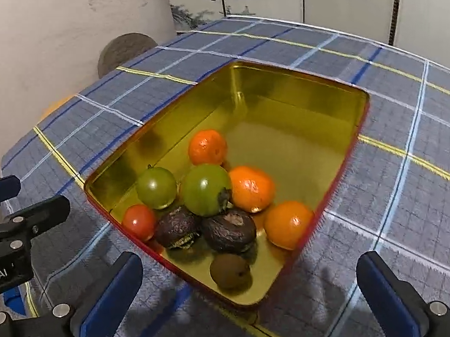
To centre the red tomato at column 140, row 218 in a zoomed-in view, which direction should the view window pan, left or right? Left
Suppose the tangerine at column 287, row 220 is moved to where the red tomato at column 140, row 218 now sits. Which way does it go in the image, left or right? Left
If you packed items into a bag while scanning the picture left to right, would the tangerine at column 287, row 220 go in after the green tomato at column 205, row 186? Yes
